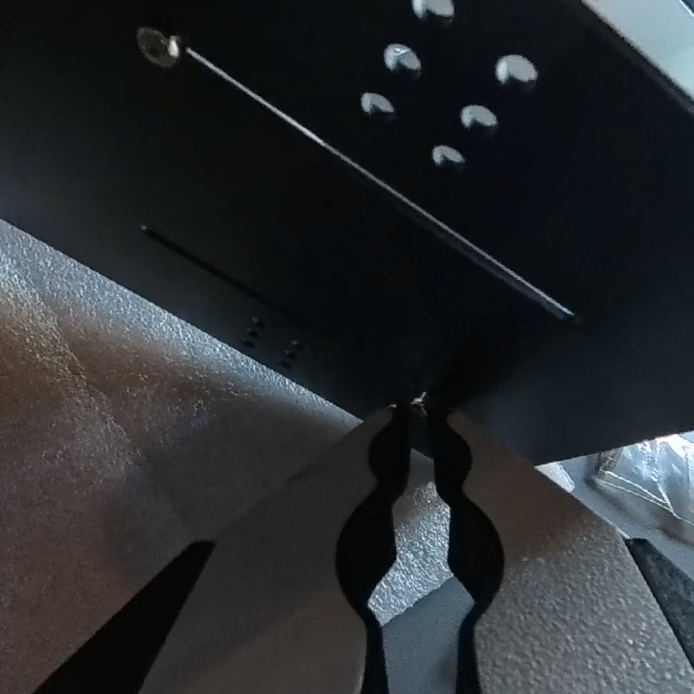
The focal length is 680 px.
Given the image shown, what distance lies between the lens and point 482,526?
0.308 ft

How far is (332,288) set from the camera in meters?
0.128

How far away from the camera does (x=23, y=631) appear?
0.128m

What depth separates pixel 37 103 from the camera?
0.120m

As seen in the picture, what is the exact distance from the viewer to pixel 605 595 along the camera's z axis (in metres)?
0.078
